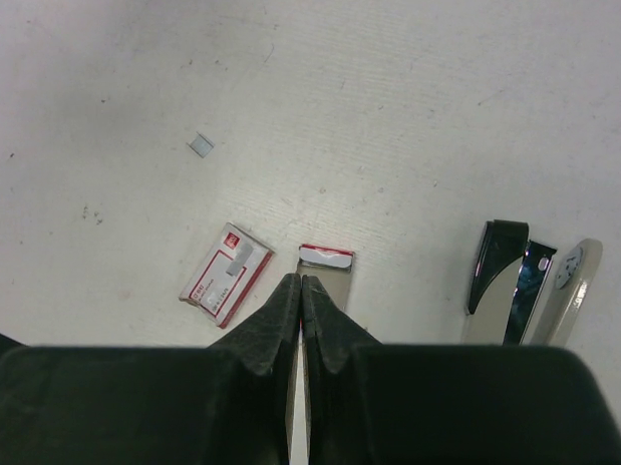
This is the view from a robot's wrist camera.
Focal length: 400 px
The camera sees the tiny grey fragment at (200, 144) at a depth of 31.7 centimeters.
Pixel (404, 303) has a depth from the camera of 27.1 centimeters.
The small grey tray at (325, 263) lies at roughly 27.6 centimeters from the camera.
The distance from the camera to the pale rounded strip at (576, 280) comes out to 22.6 centimeters.
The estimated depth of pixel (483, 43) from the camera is 29.3 centimeters.
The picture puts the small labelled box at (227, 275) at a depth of 28.4 centimeters.
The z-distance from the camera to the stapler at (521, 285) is 23.8 centimeters.
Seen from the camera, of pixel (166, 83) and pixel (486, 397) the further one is pixel (166, 83).
